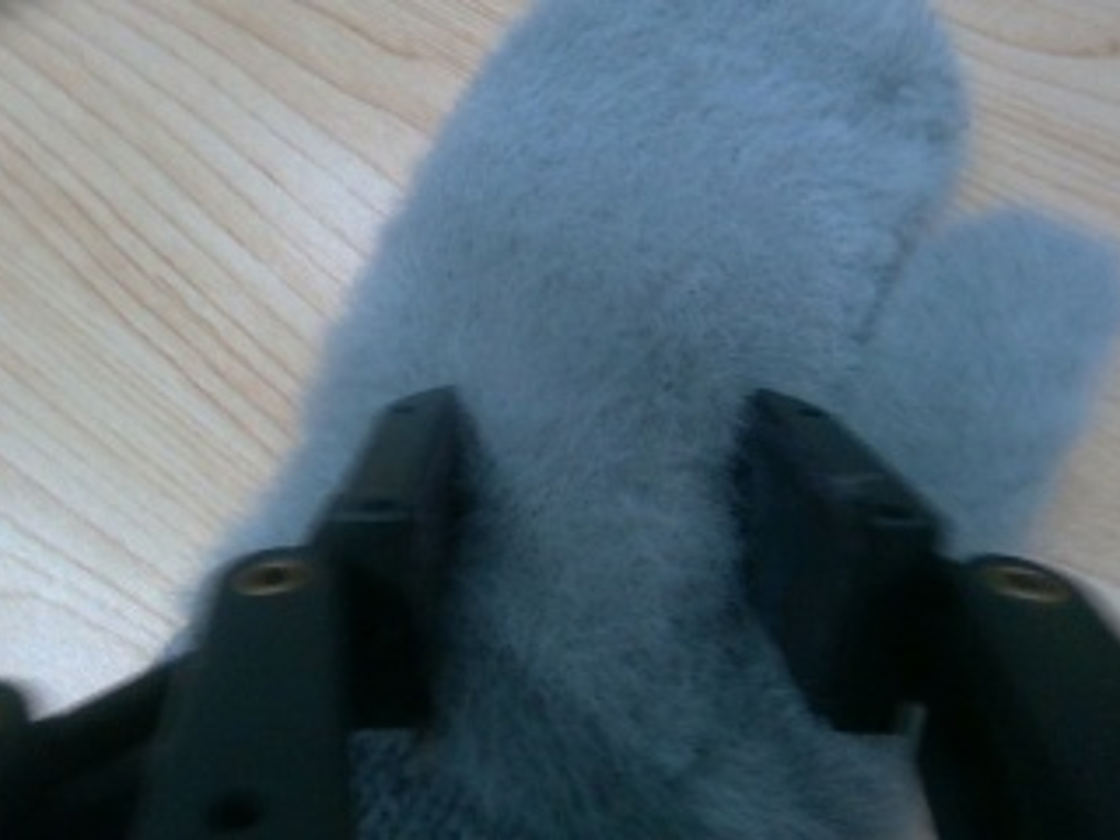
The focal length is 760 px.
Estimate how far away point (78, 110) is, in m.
0.162
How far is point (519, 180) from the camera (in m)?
0.131
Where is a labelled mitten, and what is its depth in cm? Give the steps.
Pixel: (995, 330)
Edge pixels: (871, 326), (1082, 422)
Span in the image = √((1082 - 871)² + (422 - 326)²) = 232 px
Real span ≈ 3.4 cm
Depth = focal length × real span / span in the image = 760 × 3.4 / 232 = 11.1 cm
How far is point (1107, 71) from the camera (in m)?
0.162
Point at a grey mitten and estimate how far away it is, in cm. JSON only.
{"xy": [656, 253], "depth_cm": 11.9}
